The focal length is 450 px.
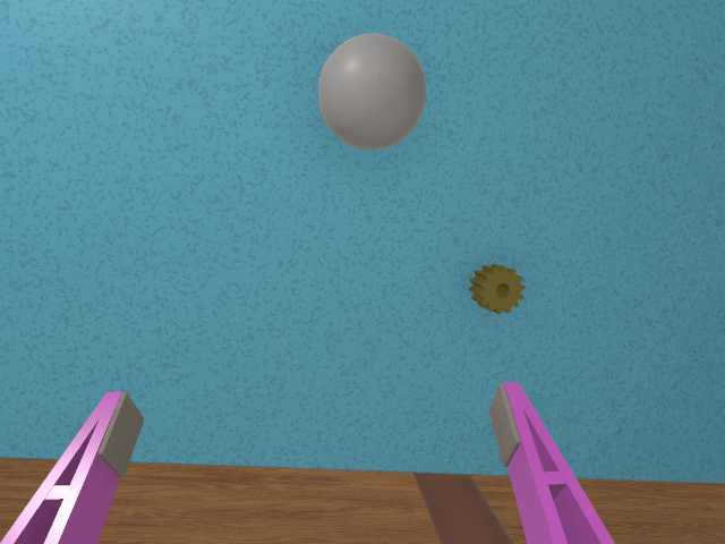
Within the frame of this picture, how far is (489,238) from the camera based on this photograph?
321 mm

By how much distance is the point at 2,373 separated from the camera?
0.29m

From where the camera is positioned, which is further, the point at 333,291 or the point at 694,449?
the point at 694,449

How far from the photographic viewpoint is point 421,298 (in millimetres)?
321

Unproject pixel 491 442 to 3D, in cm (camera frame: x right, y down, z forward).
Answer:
(9.7, 12.9, 34.0)

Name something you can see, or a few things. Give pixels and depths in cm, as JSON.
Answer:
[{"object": "gear", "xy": [504, 291], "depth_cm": 31.1}, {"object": "ball", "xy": [372, 91], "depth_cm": 23.8}]

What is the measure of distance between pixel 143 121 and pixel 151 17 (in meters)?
0.06

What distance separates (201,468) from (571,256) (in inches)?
44.13

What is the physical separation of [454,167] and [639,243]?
15.3cm

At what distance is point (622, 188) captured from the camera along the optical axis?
0.33 metres

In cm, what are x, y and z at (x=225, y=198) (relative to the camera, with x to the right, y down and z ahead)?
(-9.1, -4.9, 29.8)

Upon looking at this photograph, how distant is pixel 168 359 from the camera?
1.004ft

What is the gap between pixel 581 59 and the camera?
313mm

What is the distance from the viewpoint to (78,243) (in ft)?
0.95

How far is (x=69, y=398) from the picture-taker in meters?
0.30

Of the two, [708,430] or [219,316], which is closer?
[219,316]

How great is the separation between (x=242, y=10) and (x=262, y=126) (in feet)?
0.24

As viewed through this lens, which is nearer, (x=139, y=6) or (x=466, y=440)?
(x=139, y=6)
